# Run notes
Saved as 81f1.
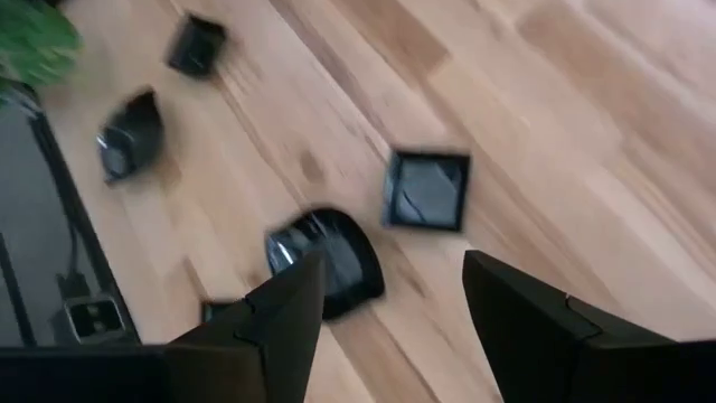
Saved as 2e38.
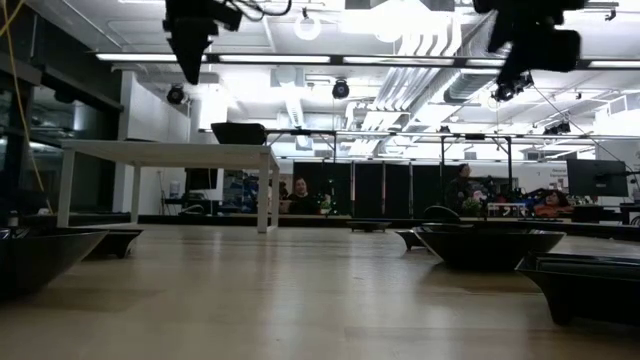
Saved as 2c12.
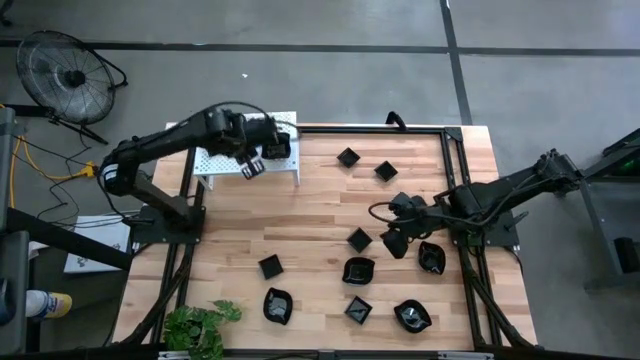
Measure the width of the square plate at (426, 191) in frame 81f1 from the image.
0.060 m
